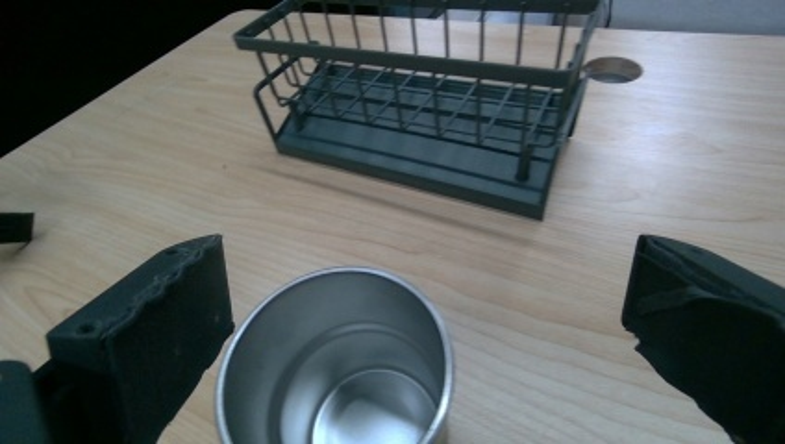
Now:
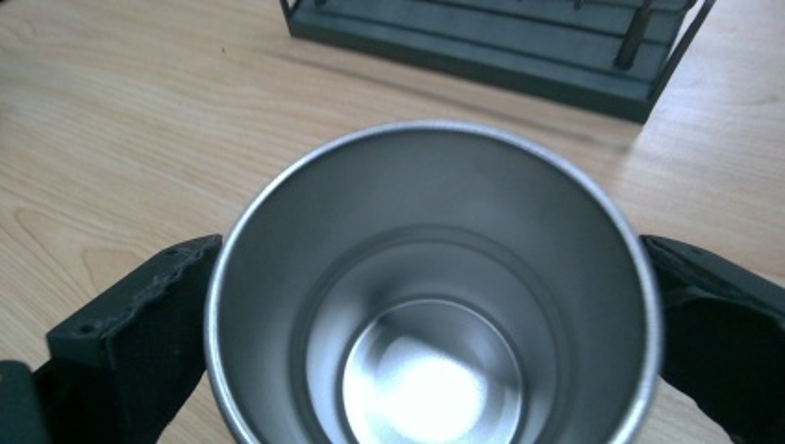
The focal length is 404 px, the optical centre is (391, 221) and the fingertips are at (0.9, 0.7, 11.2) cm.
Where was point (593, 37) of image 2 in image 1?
[500, 155]
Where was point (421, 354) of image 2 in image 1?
[370, 412]
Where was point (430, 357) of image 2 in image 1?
[376, 414]
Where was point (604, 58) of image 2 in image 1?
[509, 172]
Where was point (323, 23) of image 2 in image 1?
[302, 145]
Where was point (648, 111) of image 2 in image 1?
[542, 212]
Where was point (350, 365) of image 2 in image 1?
[318, 424]
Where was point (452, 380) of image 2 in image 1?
[391, 430]
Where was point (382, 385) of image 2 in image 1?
[337, 437]
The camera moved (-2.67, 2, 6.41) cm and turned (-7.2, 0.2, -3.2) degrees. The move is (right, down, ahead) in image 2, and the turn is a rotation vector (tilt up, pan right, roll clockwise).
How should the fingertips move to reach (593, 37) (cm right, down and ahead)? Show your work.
Same point in image 1: (500, 155)
Lens distortion: small
Without the rotation = (500, 155) rotated by (7.2, -0.2, 3.2) degrees = (507, 108)
Shift in x = 507 - 593 = -86 px
Pixels from centre = 507 - 391 = 116 px
Depth = (focal length * move right - pixels from centre * move ahead) / shift = (404 * (-2.67) - 116 * 6.41) / (-86) = (-1078.68 - 743.56) / (-86) = -1822.24 / (-86) = 21.2 cm
Right of the camera ~ 10.7 cm
Down from the camera ~ -9.8 cm
From the fingertips = (right, down, depth) - fingertips = (10.7, -9.8, 21.2) - (0.9, 0.7, 11.2) = (9.8, -10.5, 10.0) cm
Between the fingers? no
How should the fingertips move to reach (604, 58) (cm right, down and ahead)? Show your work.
Same point in image 1: (509, 172)
Lens distortion: small
Without the rotation = (509, 172) rotated by (7.2, -0.2, 3.2) degrees = (514, 126)
Shift in x = 514 - 604 = -90 px
Pixels from centre = 514 - 391 = 123 px
Depth = (focal length * move right - pixels from centre * move ahead) / shift = (404 * (-2.67) - 123 * 6.41) / (-90) = (-1078.68 - 788.43) / (-90) = -1867.11 / (-90) = 20.7 cm
Right of the camera ~ 11.0 cm
Down from the camera ~ -8.5 cm
From the fingertips = (right, down, depth) - fingertips = (11.0, -8.5, 20.7) - (0.9, 0.7, 11.2) = (10.1, -9.2, 9.5) cm
Between the fingers? no
